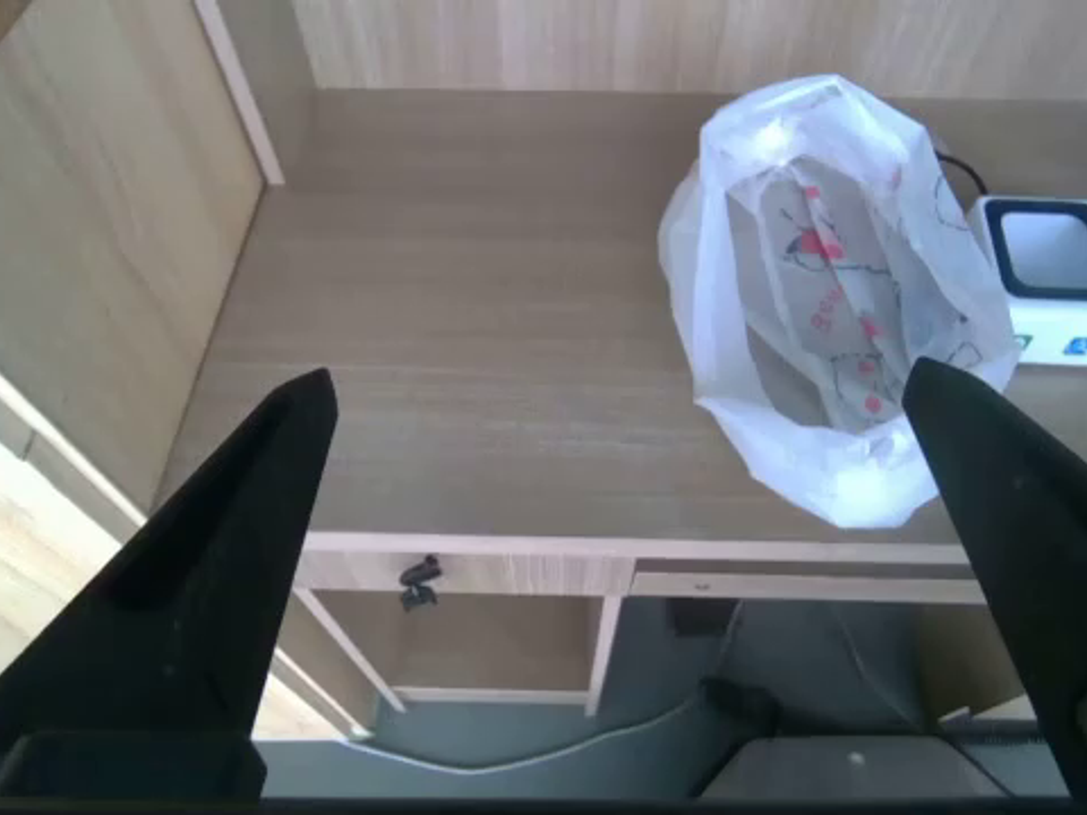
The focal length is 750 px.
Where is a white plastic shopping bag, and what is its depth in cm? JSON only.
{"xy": [827, 268], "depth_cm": 57.6}
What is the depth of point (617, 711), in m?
1.052
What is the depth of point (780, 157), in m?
0.565
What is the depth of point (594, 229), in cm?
60.5
